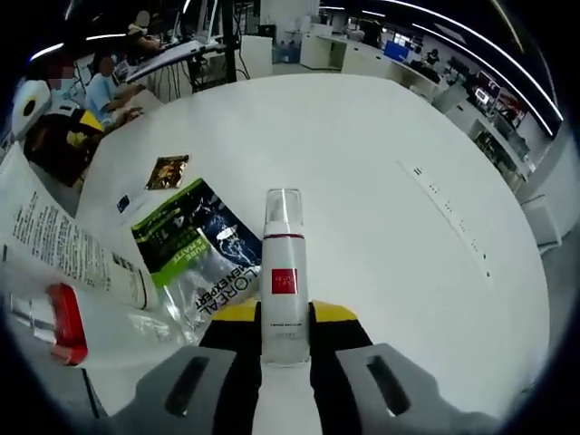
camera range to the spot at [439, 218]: 22.1 cm
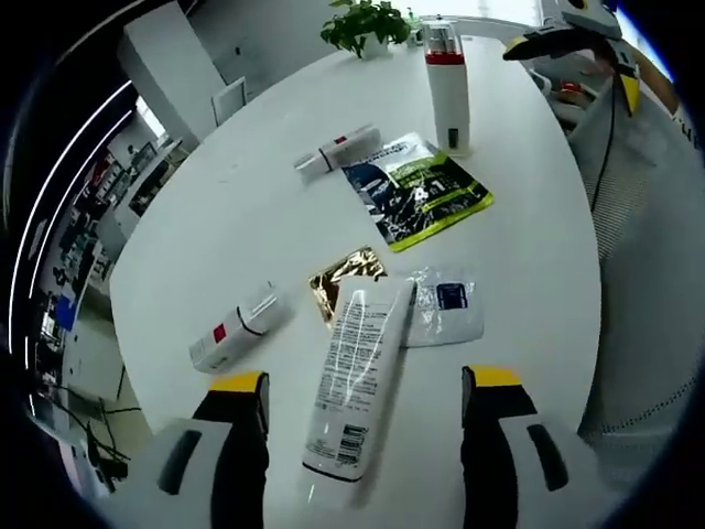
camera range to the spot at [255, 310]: 18.5 cm
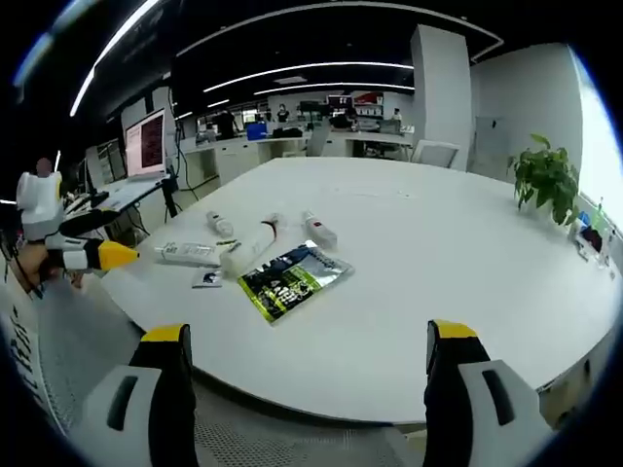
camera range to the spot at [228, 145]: 260.0 cm
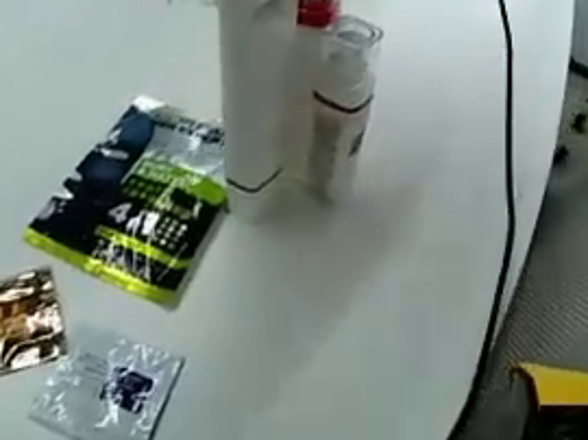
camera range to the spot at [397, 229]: 30.1 cm
